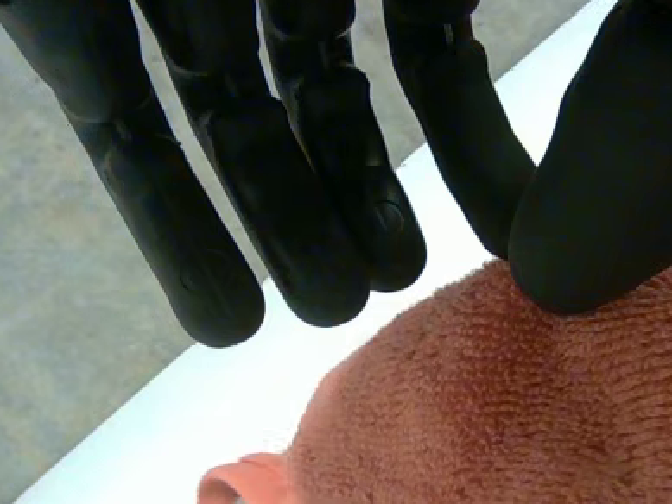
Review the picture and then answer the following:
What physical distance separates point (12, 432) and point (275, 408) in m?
0.352

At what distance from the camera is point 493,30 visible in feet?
2.272

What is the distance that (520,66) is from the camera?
0.681 m

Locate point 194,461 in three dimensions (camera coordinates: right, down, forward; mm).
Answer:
(-88, 130, 419)

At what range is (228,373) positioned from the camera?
1.657 feet

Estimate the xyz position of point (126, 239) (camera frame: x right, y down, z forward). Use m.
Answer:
(-0.185, -0.010, 0.630)

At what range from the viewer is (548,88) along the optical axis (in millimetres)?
557

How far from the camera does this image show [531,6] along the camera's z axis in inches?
27.52

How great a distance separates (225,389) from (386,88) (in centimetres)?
34.3

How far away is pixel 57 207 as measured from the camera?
0.612 metres

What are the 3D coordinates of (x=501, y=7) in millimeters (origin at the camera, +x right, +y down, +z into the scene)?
(167, -243, 691)

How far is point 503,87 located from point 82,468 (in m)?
0.512

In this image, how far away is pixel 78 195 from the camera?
2.018 ft

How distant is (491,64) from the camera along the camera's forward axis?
697 millimetres

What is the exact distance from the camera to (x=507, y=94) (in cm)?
63.0
